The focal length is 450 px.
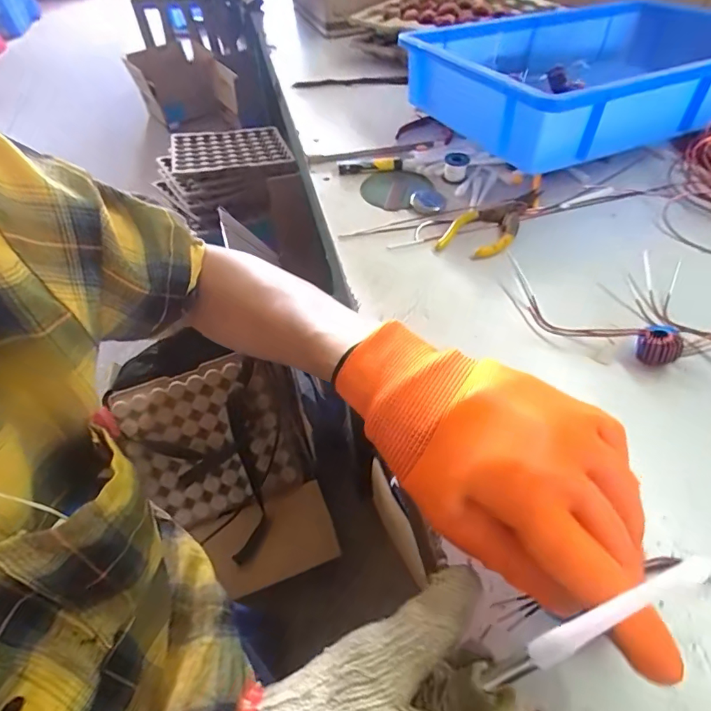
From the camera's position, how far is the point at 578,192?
1.629 ft

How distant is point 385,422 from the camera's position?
0.784 feet

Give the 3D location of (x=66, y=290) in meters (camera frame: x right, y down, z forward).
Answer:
(-0.167, -0.037, 0.260)

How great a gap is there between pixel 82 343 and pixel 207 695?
11.30 inches

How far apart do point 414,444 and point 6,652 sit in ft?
0.80

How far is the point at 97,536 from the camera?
0.27 m

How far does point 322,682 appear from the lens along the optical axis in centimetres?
19.5

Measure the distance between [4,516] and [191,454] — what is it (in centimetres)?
63.7

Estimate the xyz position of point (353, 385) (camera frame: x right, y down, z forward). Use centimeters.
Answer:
(-0.1, 1.7, 25.9)

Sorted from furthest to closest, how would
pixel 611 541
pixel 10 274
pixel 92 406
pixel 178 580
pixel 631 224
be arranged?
pixel 631 224
pixel 178 580
pixel 92 406
pixel 10 274
pixel 611 541

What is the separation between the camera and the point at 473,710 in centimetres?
18.0

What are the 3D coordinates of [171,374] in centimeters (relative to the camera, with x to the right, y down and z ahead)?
(-37.0, 3.8, 90.2)

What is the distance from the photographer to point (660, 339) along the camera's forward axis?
336 millimetres

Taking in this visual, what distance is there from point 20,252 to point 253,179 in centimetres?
92.9

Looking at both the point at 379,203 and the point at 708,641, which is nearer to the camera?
the point at 708,641

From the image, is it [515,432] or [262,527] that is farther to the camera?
[262,527]

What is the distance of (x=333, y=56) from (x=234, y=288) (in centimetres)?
76.2

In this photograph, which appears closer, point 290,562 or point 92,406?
point 92,406

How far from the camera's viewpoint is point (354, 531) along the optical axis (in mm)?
997

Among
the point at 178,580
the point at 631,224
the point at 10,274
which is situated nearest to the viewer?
the point at 10,274

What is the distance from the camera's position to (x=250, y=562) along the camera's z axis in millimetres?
865

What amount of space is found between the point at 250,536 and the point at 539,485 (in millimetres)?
807

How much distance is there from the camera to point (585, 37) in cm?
64.3
